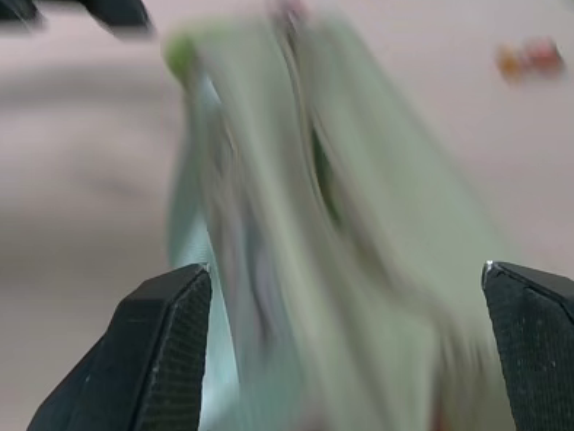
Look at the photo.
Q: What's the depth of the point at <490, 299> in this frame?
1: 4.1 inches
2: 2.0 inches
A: 1
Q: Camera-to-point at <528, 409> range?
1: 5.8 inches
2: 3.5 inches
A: 2
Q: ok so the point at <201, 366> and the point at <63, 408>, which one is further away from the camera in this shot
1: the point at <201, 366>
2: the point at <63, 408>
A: 1
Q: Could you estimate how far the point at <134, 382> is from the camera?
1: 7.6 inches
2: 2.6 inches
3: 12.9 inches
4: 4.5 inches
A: 2
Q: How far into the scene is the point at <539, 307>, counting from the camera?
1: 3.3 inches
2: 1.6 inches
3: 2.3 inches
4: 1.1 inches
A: 1
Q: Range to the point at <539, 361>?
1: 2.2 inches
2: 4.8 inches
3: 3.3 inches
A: 3
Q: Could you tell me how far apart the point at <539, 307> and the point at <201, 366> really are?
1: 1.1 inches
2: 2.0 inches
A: 2
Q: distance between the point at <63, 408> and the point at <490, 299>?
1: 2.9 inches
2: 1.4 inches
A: 1
